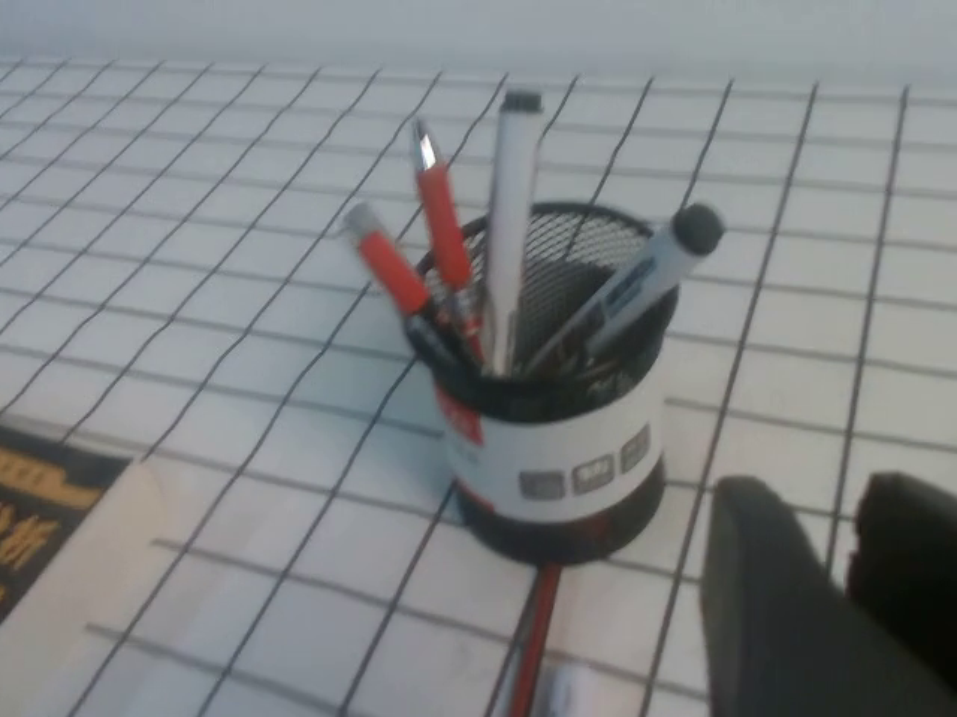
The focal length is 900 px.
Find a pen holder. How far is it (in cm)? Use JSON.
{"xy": [557, 462], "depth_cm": 30.1}
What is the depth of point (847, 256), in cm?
43.5
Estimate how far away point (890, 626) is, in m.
0.106
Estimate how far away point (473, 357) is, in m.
0.289
